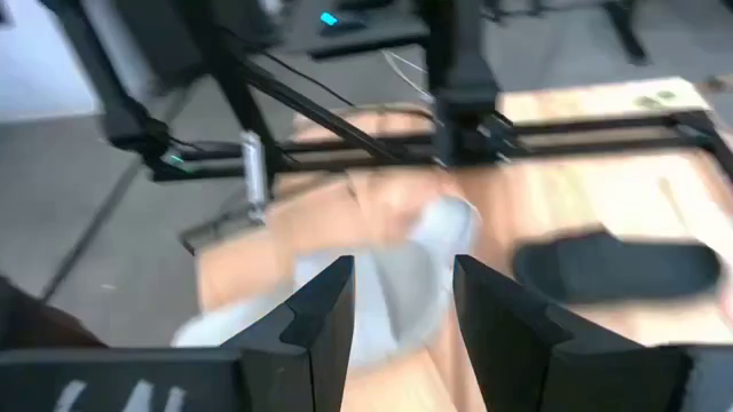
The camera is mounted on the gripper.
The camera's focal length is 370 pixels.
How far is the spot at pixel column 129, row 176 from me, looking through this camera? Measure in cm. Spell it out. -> two hundred twenty-seven centimetres
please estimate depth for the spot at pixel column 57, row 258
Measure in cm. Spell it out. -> one hundred ninety-two centimetres
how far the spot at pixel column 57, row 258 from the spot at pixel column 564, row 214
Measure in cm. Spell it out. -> two hundred thirty-nine centimetres
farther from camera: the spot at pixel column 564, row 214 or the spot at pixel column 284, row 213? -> the spot at pixel column 564, row 214
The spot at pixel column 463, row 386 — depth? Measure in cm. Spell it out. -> forty-five centimetres
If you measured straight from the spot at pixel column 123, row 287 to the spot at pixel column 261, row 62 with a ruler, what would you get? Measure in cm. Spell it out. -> one hundred sixty-three centimetres
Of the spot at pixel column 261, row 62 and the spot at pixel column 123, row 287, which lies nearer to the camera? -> the spot at pixel column 261, row 62
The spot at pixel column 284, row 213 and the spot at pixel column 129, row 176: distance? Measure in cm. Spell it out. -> two hundred twenty-nine centimetres
